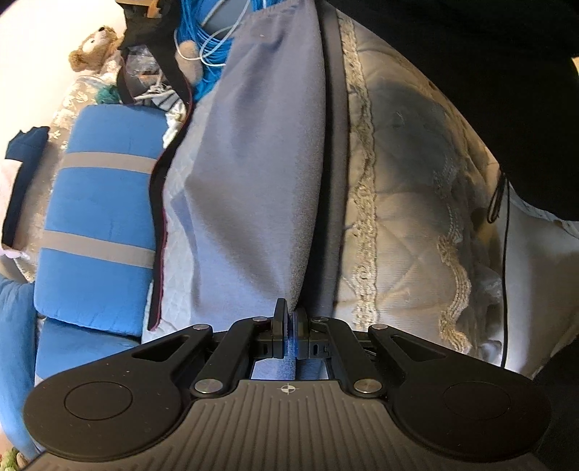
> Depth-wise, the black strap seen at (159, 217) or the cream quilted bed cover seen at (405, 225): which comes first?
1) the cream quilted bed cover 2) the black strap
1
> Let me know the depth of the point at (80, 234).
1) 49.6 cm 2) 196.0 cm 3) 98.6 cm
1
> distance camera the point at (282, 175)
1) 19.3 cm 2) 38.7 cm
1
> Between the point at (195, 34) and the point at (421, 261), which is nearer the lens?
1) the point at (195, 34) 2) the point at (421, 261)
2
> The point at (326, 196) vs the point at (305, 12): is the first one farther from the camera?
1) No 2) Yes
1
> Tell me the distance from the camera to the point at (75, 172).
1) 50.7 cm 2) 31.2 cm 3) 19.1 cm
1
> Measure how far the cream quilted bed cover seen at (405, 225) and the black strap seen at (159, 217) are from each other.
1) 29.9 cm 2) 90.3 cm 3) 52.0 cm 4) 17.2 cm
3
